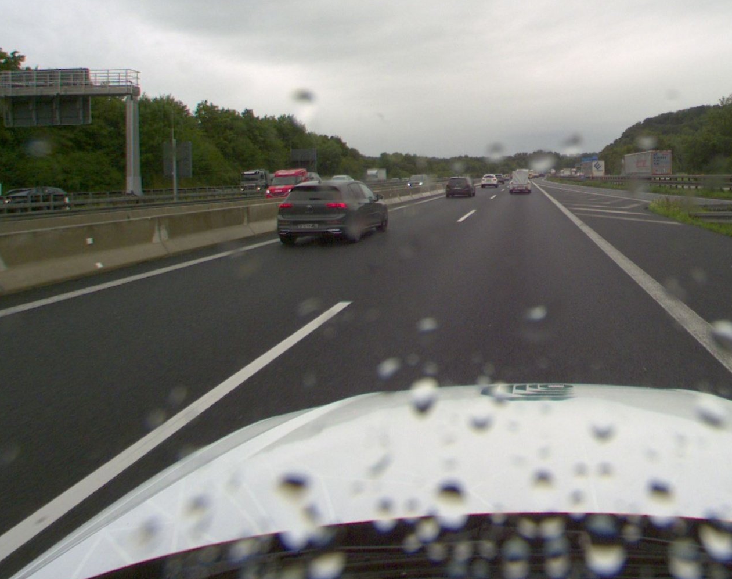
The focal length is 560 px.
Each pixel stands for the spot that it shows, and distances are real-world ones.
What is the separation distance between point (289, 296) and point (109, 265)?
14.7ft

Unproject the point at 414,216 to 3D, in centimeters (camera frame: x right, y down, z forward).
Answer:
(184, -259, 2100)

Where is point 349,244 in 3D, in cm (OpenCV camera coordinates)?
(-26, -99, 1304)

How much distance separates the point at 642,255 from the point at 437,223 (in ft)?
30.2

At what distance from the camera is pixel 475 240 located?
13029mm

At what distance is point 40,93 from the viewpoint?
39.2m

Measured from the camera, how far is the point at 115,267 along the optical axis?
11.1 metres

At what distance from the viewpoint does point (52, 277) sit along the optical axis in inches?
394

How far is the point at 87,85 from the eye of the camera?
4003 centimetres

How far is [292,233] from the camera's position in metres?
12.3

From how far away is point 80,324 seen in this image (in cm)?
721

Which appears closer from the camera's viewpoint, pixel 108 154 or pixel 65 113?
pixel 65 113

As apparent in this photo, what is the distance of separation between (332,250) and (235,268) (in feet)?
7.70

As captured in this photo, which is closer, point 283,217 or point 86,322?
point 86,322

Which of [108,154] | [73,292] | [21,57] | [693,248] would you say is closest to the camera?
[73,292]

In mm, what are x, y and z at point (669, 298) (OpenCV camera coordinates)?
(3553, 189, 6146)

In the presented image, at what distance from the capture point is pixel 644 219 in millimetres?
16691

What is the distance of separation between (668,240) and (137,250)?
1058 centimetres

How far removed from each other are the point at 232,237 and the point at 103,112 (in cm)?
6301

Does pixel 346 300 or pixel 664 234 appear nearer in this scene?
pixel 346 300

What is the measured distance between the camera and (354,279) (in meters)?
8.70

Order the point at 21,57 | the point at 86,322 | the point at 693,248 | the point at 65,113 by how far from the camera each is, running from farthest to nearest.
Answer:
the point at 21,57, the point at 65,113, the point at 693,248, the point at 86,322

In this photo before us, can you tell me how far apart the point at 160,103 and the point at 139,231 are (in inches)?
2566
